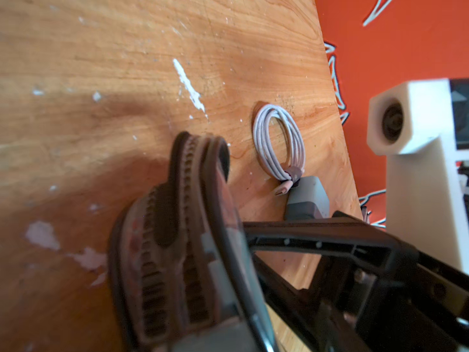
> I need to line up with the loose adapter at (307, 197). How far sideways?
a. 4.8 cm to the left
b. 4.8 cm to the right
b. 4.8 cm to the right
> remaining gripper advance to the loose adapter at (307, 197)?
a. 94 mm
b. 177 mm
a. 94 mm
